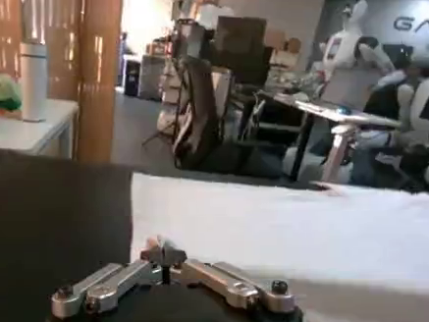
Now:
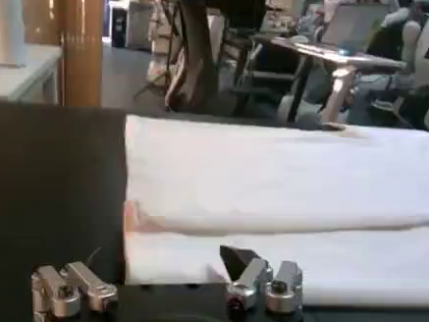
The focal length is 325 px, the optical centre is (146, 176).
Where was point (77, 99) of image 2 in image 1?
[89, 145]
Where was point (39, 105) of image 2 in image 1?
[56, 159]
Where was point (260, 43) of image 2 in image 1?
[263, 99]
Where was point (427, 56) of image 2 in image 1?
[422, 116]
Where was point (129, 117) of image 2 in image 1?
[134, 174]
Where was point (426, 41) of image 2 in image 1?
[420, 103]
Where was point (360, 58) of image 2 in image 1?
[357, 117]
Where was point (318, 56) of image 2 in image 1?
[317, 114]
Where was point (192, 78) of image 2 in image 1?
[198, 131]
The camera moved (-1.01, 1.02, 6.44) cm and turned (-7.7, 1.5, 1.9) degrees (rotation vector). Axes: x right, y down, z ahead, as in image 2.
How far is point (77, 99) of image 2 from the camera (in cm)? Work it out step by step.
Match in image 1: (89, 145)
Lens distortion: small
With the camera's turn undone = (89, 145) rotated by (7.7, -1.5, -1.9) degrees = (77, 102)
Shift in y = 102 − 99 = 3 px, too small to triangulate
Estimated depth ≈ 237.0 cm
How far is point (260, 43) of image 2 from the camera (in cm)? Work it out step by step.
Match in image 1: (263, 99)
Lens distortion: small
With the camera's turn undone = (263, 99) rotated by (7.7, -1.5, -1.9) degrees = (255, 48)
Shift in x = 255 − 260 = -5 px, too small to triangulate
Estimated depth ≈ 209.4 cm
